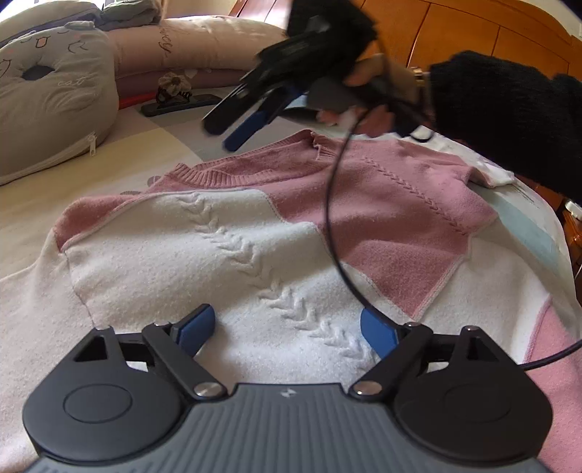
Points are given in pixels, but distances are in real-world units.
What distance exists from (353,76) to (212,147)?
0.195 metres

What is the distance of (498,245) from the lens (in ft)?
0.780

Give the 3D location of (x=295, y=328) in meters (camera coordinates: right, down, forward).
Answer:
(0.004, 0.047, 0.148)

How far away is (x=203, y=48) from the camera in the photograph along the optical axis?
505 millimetres

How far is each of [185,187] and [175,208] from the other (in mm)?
48

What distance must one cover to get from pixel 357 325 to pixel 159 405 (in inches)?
5.03

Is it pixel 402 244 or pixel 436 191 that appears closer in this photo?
pixel 402 244

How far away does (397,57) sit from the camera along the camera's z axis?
2.259 ft

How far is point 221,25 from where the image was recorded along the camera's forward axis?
0.551 meters

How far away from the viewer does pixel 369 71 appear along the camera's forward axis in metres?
0.201

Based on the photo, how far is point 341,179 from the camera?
284 mm

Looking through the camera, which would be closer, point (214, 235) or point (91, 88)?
point (214, 235)

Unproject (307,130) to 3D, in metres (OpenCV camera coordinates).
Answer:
(0.027, -0.160, 0.354)

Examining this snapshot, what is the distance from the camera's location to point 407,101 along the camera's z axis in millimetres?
224

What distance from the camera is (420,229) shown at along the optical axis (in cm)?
24.2

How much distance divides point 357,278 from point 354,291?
0.045ft

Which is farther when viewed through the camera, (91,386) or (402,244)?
(402,244)
